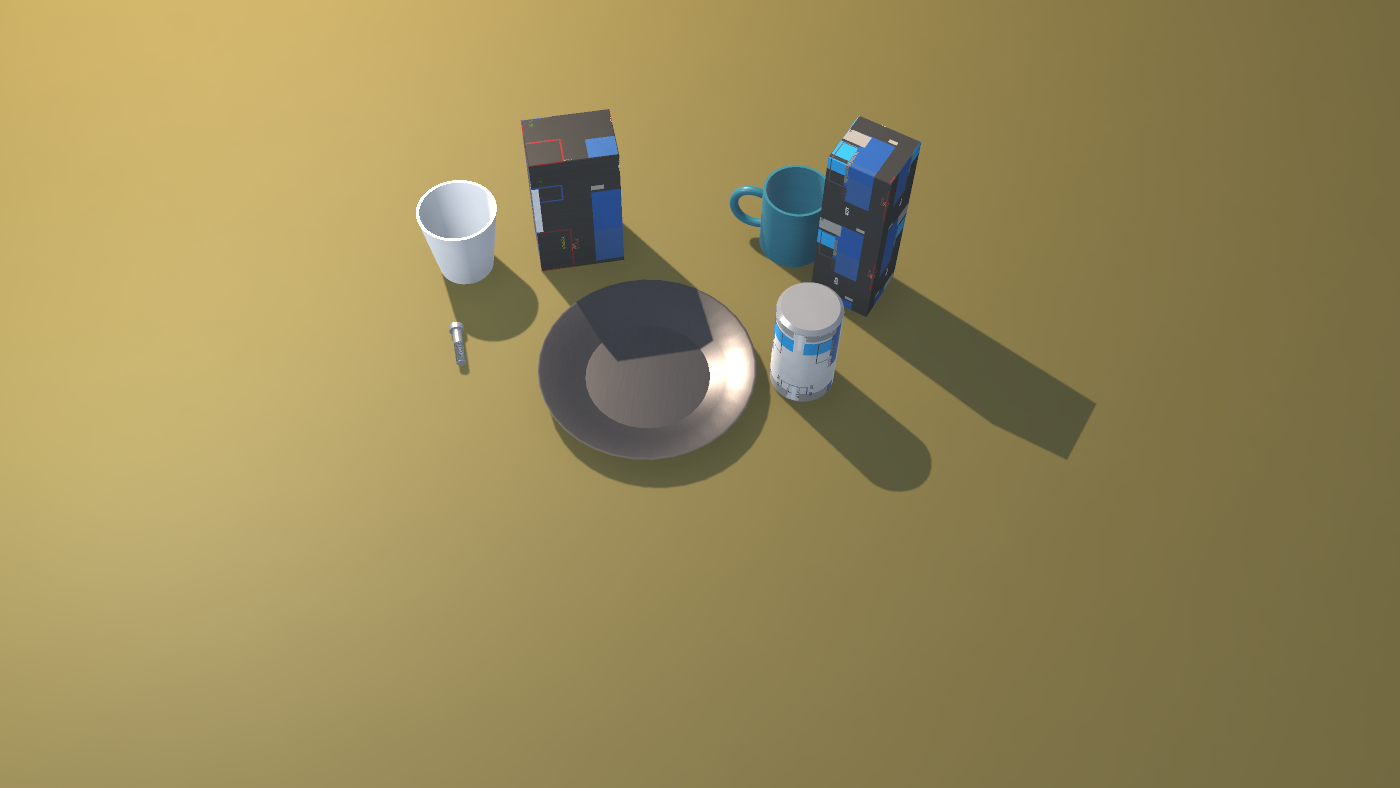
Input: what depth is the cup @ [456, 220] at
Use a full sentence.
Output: The distance from the camera to the cup @ [456, 220] comes out to 151 cm.
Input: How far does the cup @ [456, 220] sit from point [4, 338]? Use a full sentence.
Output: The 3D distance between point [4, 338] and the cup @ [456, 220] comes to 49 cm.
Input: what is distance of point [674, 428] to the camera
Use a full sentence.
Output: Relative to the camera, point [674, 428] sits at a depth of 140 cm.
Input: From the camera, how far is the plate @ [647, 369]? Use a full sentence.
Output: The plate @ [647, 369] appears at a camera distance of 144 cm.
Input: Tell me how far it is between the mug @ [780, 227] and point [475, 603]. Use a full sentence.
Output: The distance from the mug @ [780, 227] to point [475, 603] is 51 cm.
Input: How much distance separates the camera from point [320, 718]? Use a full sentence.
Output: Point [320, 718] sits 123 cm from the camera.
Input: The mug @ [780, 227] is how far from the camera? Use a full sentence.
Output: The range from the camera to the mug @ [780, 227] is 148 cm.
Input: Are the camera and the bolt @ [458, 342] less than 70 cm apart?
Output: No
